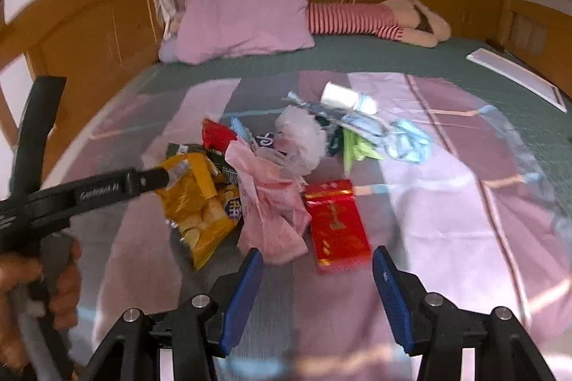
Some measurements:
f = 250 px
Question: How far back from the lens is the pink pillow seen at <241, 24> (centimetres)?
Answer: It's roughly 69.7 centimetres from the lens.

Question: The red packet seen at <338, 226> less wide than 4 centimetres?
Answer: no

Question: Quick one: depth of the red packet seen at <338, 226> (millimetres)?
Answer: Approximately 261 millimetres.

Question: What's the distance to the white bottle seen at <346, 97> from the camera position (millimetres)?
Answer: About 367 millimetres from the camera.

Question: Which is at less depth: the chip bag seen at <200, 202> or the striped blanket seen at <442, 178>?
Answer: The chip bag, by the look of it.

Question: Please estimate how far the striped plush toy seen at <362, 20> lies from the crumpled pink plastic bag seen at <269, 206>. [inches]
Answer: Approximately 38.7 inches.

